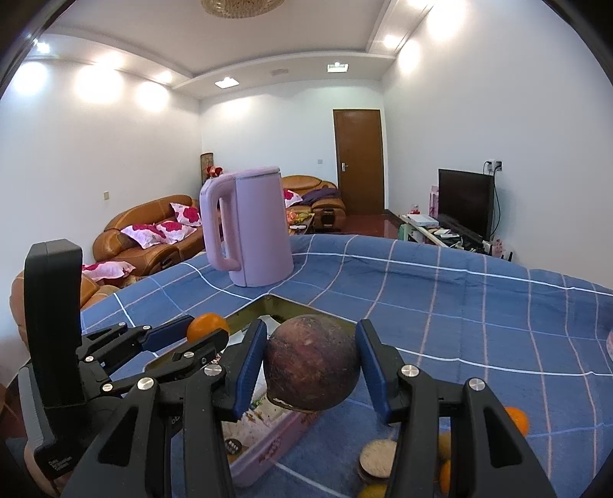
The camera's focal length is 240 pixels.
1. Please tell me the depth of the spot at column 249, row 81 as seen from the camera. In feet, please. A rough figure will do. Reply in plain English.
The camera is 11 ft from the spot at column 249, row 81.
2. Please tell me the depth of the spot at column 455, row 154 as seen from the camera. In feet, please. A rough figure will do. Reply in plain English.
The camera is 6 ft from the spot at column 455, row 154.
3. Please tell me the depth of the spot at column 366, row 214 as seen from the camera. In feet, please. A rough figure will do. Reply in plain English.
The camera is 14 ft from the spot at column 366, row 214.
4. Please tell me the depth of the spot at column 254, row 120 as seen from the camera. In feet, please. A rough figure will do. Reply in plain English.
The camera is 12 ft from the spot at column 254, row 120.
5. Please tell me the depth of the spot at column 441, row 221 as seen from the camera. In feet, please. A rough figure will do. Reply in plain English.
The camera is 6 ft from the spot at column 441, row 221.
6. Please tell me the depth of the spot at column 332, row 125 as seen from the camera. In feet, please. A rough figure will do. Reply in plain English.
The camera is 12 ft from the spot at column 332, row 125.
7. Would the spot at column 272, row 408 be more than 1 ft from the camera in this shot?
no
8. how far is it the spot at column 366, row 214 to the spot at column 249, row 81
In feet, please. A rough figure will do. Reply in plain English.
approx 11 ft
